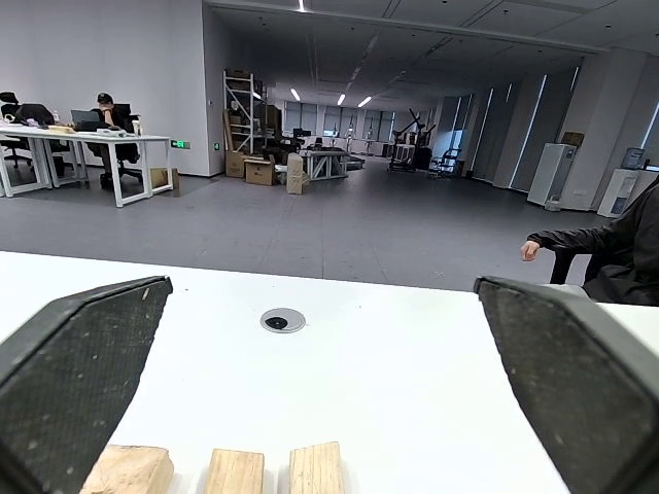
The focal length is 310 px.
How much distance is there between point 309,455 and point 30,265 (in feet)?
1.723

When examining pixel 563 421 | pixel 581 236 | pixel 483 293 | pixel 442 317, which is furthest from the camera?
pixel 581 236

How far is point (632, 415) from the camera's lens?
0.050 meters

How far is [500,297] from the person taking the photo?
85 millimetres

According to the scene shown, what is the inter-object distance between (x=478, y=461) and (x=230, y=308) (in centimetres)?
31.8

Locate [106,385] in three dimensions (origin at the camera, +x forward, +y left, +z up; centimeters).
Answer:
(6.8, 4.7, -2.6)

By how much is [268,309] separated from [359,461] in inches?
9.07

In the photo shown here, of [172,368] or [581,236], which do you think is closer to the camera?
[172,368]

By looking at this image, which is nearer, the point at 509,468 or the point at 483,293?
the point at 483,293

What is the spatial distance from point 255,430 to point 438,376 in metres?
0.195

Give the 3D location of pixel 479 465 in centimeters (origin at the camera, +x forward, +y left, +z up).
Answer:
(24.7, -12.2, -15.6)

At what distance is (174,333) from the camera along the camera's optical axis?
36.3cm

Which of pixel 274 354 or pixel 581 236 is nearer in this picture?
pixel 274 354

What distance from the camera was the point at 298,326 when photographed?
0.396 meters

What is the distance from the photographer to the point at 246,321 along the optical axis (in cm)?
39.6

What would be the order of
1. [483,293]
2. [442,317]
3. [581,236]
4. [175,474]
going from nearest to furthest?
[483,293] < [175,474] < [442,317] < [581,236]

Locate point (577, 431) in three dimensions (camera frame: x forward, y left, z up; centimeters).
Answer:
(6.1, -4.9, -3.2)

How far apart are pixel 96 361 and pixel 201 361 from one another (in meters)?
0.284

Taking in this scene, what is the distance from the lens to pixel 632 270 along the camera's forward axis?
3.118 ft

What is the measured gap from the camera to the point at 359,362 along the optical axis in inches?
13.59

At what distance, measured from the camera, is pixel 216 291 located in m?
0.457

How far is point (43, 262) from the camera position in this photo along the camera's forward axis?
487mm

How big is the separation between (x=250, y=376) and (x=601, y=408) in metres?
0.298
